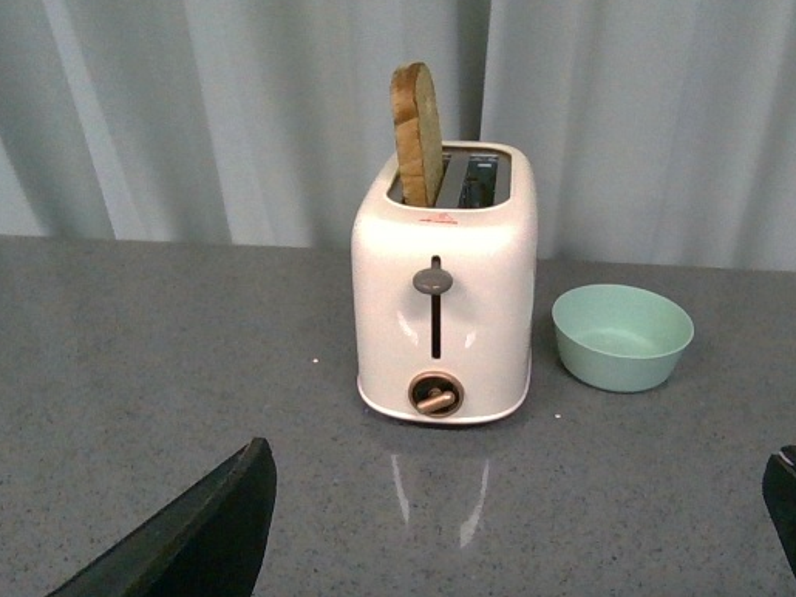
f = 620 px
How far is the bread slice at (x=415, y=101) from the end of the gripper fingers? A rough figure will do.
~14 inches
